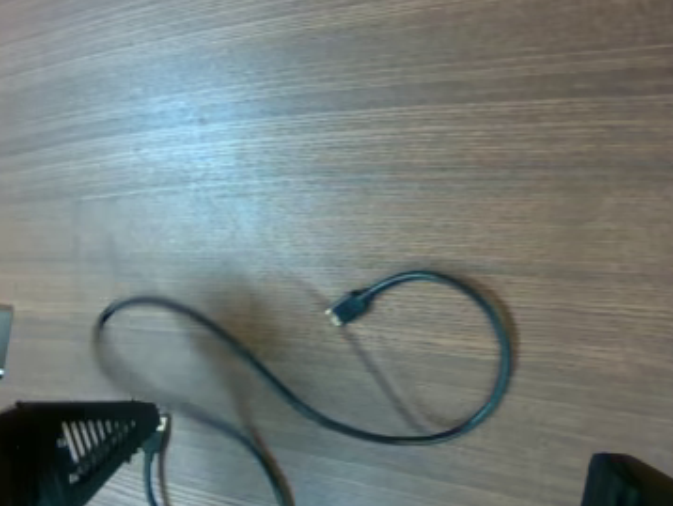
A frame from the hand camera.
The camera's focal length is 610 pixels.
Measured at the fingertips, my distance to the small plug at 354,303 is 30 cm.
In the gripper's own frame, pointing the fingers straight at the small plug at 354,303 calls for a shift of 3 cm right and 12 cm down.
